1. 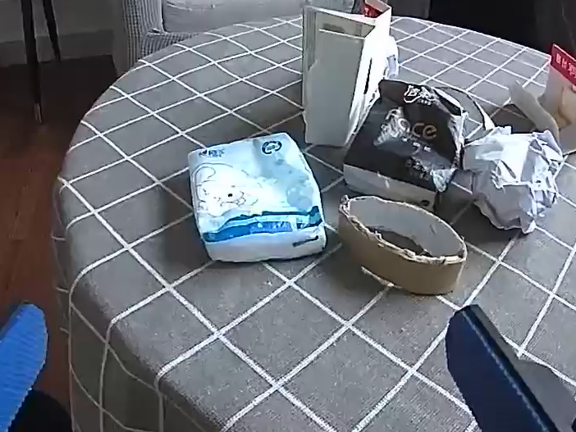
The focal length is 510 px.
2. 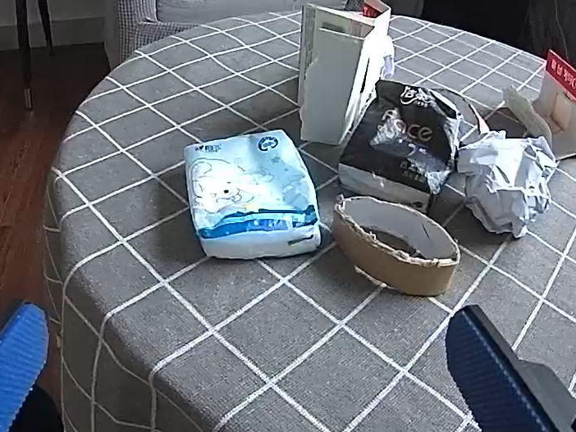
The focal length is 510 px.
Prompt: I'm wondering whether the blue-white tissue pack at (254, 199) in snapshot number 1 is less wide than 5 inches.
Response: Yes

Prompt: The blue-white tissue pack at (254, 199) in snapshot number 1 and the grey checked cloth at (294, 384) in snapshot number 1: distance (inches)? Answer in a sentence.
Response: The 3D distance between the blue-white tissue pack at (254, 199) in snapshot number 1 and the grey checked cloth at (294, 384) in snapshot number 1 comes to 3.5 inches.

